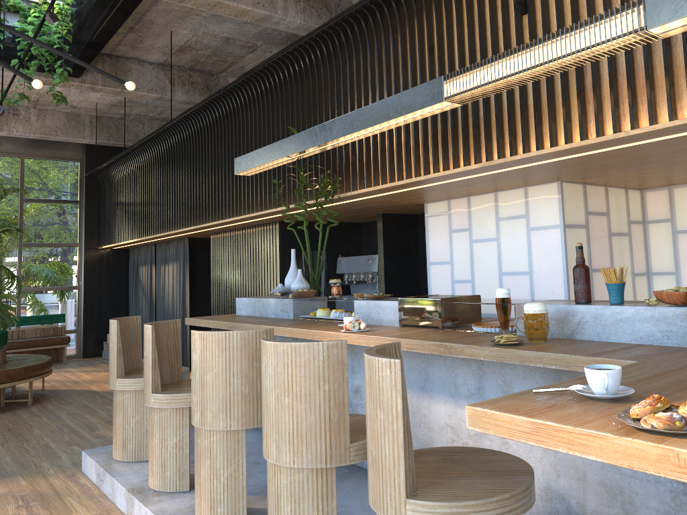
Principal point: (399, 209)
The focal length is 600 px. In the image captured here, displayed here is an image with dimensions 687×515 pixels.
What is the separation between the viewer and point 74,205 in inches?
449

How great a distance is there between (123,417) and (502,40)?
3.64 metres

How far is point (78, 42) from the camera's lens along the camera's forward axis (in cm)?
661

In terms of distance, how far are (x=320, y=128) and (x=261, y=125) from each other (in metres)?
2.32

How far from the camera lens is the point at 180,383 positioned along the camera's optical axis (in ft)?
12.7

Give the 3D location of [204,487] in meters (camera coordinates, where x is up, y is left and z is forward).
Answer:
(-1.38, 0.97, 2.96)

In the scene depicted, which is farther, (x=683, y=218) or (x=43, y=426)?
(x=43, y=426)

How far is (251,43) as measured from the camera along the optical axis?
7.89 metres

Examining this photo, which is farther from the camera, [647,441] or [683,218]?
[683,218]

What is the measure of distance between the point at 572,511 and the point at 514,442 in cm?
38

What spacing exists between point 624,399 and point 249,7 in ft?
17.6

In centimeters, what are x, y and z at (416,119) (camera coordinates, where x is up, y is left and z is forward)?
(56, -10, 369)

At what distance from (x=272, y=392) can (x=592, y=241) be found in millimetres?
3234

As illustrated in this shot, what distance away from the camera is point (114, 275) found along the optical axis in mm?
11508

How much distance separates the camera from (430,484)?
6.10ft

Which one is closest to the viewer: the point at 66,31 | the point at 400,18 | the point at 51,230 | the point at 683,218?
the point at 400,18

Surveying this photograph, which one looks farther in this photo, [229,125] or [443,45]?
[229,125]

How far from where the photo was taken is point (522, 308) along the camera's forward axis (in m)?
2.85

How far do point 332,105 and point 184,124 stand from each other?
347cm

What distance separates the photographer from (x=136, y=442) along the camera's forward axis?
411cm

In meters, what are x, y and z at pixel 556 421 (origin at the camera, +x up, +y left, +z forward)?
(-0.45, -0.33, 1.27)

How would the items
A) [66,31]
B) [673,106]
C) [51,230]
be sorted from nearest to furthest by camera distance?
[673,106] < [66,31] < [51,230]

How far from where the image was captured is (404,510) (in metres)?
1.75
